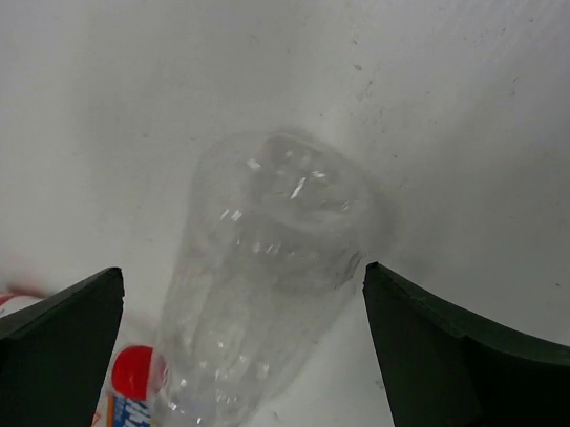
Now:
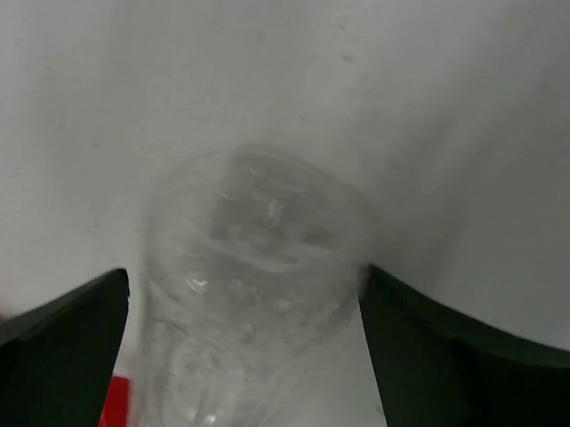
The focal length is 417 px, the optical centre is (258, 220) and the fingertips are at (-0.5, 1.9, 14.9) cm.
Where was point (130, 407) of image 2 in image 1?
[150, 372]
